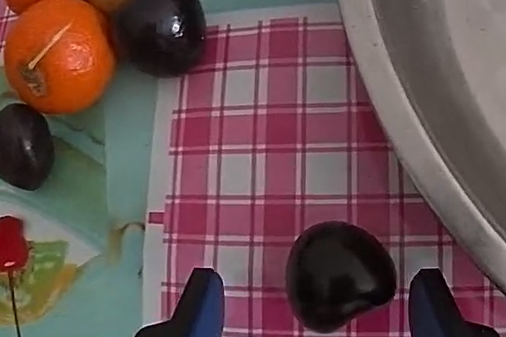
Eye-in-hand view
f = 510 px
### In a frame centered on the dark plum with image x pointing right, is the x coordinate of the dark cherry at (18, 146) negative or positive?
negative

### Moving a pointer leftward across the image, is the dark plum reached after the dark cherry at (18, 146)?
no

### If the image is read out row by row starting from the top, is the dark plum reached after the dark cherry at (18, 146)?
yes

